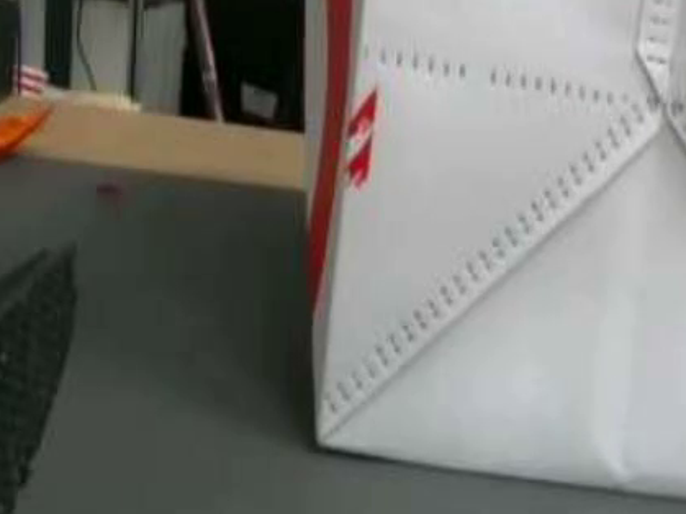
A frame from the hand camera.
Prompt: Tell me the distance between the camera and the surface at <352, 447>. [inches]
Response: 9.9 in

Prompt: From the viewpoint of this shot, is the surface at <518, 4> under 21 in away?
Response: yes

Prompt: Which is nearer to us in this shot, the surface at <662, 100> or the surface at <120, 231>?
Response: the surface at <662, 100>

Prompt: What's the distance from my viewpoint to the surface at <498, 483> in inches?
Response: 9.8 in

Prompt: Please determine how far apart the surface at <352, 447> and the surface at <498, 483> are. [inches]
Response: 1.8 in

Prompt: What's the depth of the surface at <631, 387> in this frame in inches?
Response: 9.8 in

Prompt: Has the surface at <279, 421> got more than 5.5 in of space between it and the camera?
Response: yes

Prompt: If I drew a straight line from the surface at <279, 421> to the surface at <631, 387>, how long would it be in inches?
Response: 4.5 in

